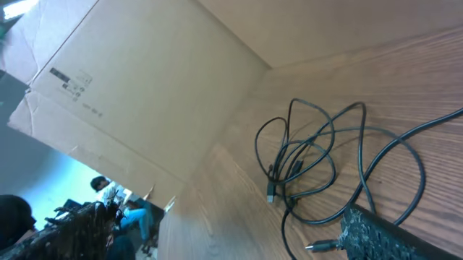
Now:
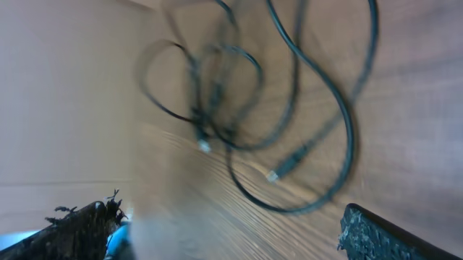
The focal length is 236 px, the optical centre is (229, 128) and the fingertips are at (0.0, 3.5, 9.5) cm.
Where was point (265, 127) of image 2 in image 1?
[319, 212]
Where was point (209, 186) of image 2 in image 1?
[257, 228]
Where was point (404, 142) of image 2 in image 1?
out of view
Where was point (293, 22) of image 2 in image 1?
[371, 162]
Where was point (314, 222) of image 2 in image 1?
out of view
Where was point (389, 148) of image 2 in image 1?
out of view
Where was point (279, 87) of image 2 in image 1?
[341, 191]
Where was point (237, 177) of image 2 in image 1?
[285, 235]
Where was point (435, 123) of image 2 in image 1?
out of view
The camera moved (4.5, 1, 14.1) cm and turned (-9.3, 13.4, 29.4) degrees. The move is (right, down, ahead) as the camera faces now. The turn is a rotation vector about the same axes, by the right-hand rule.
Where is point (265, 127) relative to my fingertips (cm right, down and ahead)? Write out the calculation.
Same point in image 1: (319, 212)
Lens distortion: small, but there's too little parallax to triangulate reliably
Estimated depth ≈ 24.6 cm
Right of the camera = (x − centre x) × depth ÷ focal length = (265 − 229) × 24.6 ÷ 236 = 3.8 cm
Down from the camera = (y − centre y) × depth ÷ focal length = (127 − 128) × 24.6 ÷ 236 = -0.1 cm
Offset = (right, down, depth) − fingertips = (3.8, -0.1, 24.6) − (0.0, 3.5, 9.5) = (3.8, -3.6, 15.1) cm
Would the fingertips close on that exact spot? no
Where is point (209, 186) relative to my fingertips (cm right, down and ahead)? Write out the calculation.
Same point in image 1: (257, 228)
Lens distortion: small
With the camera's turn undone = (257, 228) rotated by (9.3, -13.4, -29.4) degrees = (237, 174)
Parallax in x = 237 − 209 = 28 px
Pixels from centre = 237 − 229 = 8 px
Depth = (focal length × move right − pixels from centre × move ahead) ÷ parallax = (236 × 4.5 − 8 × 14.1) ÷ 28 = (1062 − 112.8) ÷ 28 = 949.2 ÷ 28 = 33.9 cm
Right of the camera = (x − centre x) × depth ÷ focal length = (209 − 229) × 33.9 ÷ 236 = -2.9 cm
Down from the camera = (y − centre y) × depth ÷ focal length = (186 − 128) × 33.9 ÷ 236 = 8.3 cm
Offset = (right, down, depth) − fingertips = (-2.9, 8.3, 33.9) − (0.0, 3.5, 9.5) = (-2.9, 4.8, 24.4) cm
Would the fingertips close on that exact spot? no
